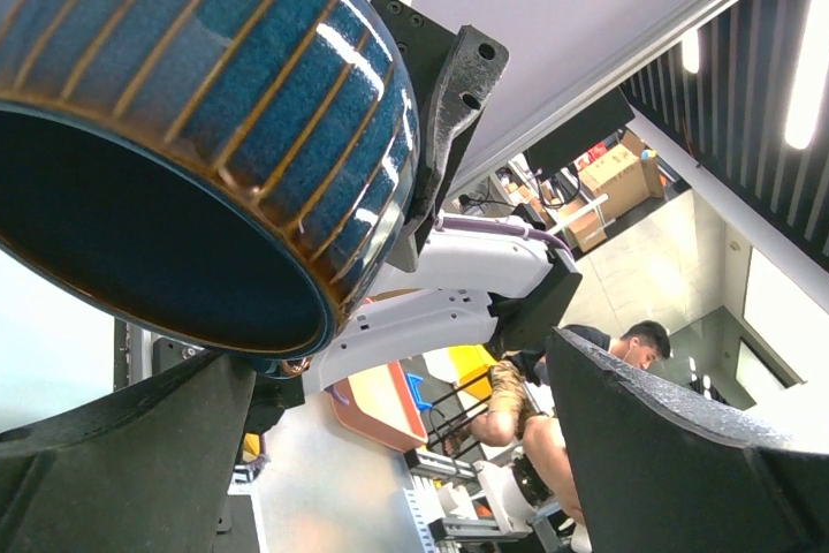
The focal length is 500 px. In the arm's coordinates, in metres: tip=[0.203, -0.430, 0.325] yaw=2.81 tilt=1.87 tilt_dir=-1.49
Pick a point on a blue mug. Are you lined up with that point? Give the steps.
Blue mug: pixel (167, 143)
Going straight down, the gripper lands: below the picture
Offset right in the picture ≈ -0.068 m
Offset up in the picture ≈ -0.067 m, ignoring height (the point only appears above the landing spot because of the viewpoint)
Picture right, in the arm's axes = (cos(yaw), sin(yaw)) = (cos(2.81), sin(2.81)) = (-0.946, 0.326)
Picture up, in the arm's axes = (-sin(yaw), cos(yaw)) = (-0.326, -0.946)
Move = offset right * picture right + offset up * picture up = -0.068 * (-0.946, 0.326) + (-0.067) * (-0.326, -0.946) = (0.086, 0.041) m
Goal = tip + move = (0.203, -0.430) + (0.086, 0.041) = (0.289, -0.389) m
Distance to move = sqrt(0.086^2 + 0.041^2) = 0.095 m
Lined up (within 0.02 m)? 0.095 >= 0.02, so no
